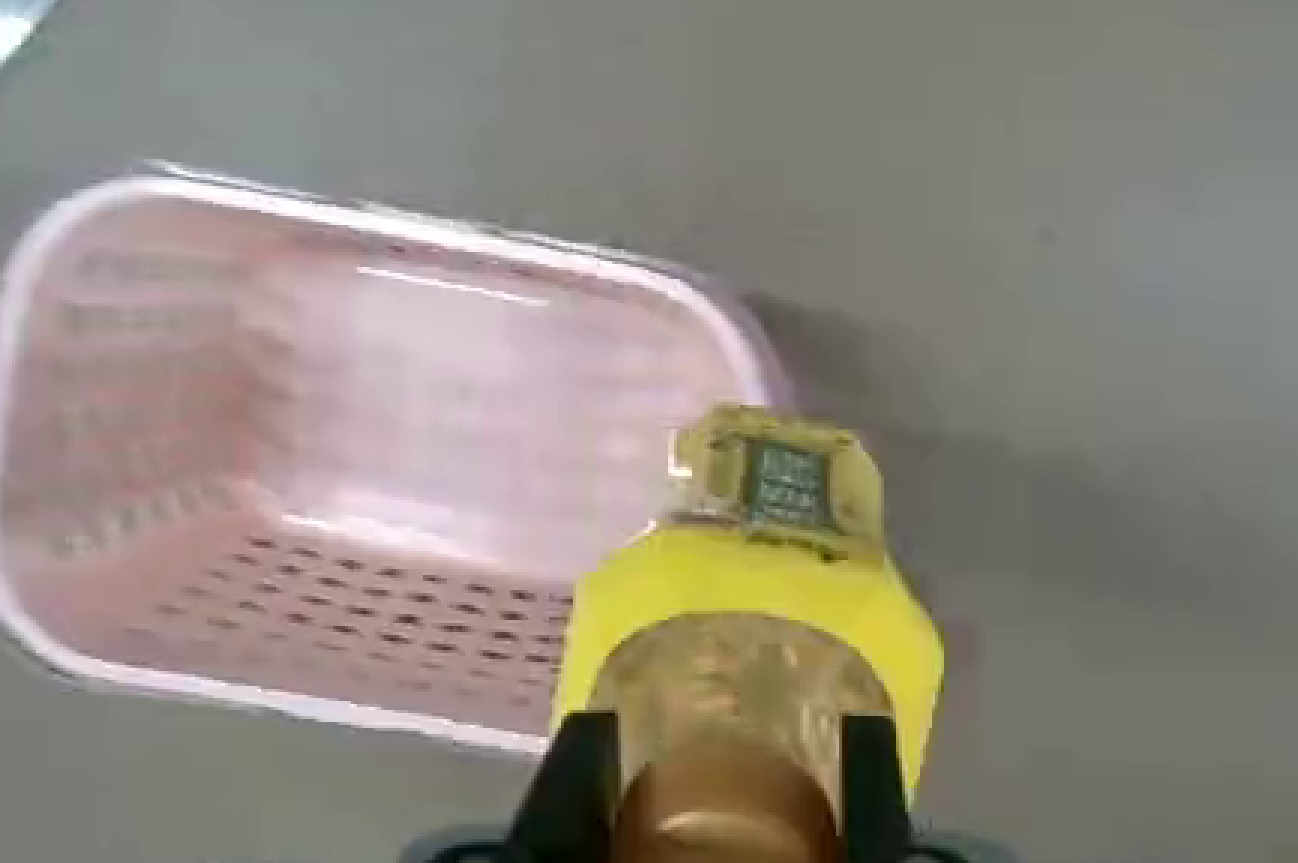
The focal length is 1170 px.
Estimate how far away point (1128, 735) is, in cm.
64.4
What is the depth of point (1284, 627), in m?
0.642
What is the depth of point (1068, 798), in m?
0.646
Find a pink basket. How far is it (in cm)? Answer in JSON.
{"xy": [313, 453], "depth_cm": 59.5}
